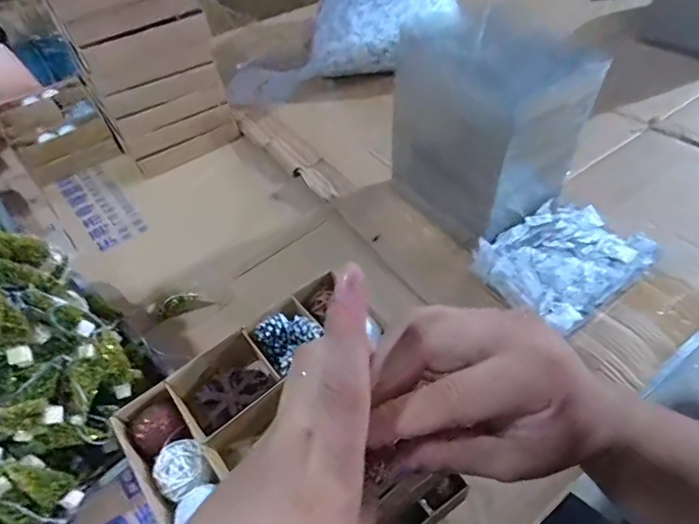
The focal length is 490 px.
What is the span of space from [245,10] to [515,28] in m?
1.464

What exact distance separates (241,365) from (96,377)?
0.232 m

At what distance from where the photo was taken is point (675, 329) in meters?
0.610

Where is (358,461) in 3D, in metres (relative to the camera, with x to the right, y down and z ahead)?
(0.004, 0.079, 0.190)

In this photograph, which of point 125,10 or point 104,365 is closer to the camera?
point 104,365

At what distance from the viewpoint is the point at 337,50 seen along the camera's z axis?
1050 mm

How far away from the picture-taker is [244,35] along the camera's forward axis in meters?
1.321

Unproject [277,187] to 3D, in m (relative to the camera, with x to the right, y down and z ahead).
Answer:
(-0.126, -0.132, 0.874)

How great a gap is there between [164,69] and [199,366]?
64.9cm

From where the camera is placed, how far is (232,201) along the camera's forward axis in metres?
0.835

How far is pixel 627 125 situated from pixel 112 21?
0.899 meters

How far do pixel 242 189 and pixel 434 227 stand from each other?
13.37 inches

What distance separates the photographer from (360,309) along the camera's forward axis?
18.8 cm

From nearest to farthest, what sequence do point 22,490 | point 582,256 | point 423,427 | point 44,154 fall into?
point 423,427 → point 22,490 → point 582,256 → point 44,154

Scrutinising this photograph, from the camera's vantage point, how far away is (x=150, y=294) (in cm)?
75.9

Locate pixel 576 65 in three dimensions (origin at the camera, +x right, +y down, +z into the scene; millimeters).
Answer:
(286, -246, 612)

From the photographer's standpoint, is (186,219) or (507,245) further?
(186,219)

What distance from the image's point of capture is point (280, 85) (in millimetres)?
1117

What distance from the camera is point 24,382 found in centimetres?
52.1

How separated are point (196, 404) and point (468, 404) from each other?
0.845 ft

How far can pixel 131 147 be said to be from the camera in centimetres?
89.1

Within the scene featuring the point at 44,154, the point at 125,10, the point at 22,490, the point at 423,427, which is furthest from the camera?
the point at 44,154

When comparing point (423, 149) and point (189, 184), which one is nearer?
point (423, 149)
